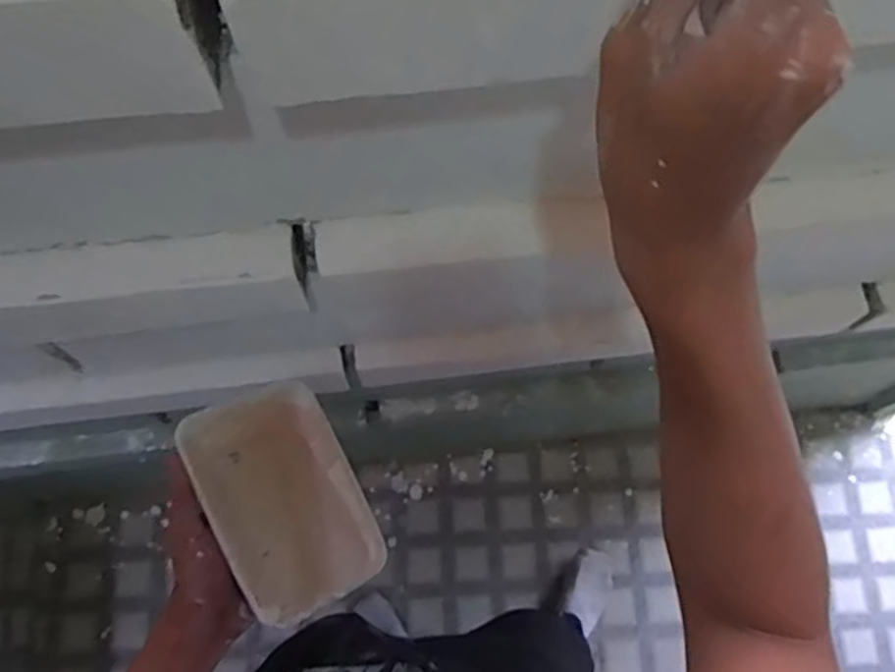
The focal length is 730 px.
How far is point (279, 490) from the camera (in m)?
0.53
